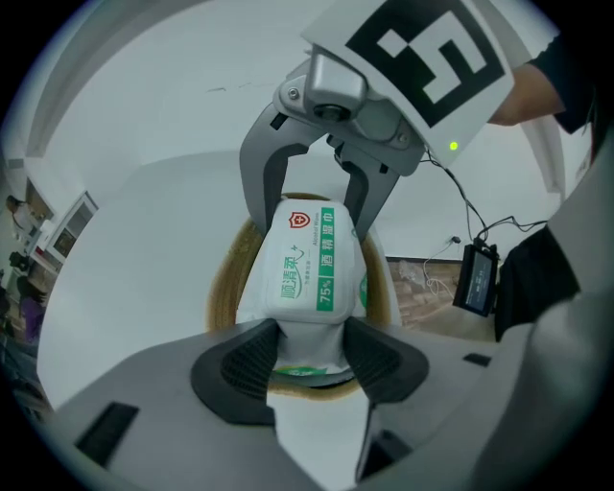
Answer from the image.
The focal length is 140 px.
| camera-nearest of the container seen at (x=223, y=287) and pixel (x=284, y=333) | pixel (x=284, y=333) |
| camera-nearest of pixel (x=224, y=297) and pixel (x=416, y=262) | pixel (x=224, y=297) |
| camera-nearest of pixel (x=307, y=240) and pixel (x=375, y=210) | pixel (x=307, y=240) |
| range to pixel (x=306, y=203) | 5 in |
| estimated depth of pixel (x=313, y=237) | 5 in |
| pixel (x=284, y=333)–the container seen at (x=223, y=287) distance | 3 in |
